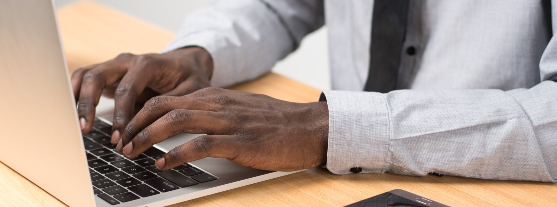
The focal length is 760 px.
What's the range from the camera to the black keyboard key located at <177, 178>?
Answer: 63.0 centimeters.
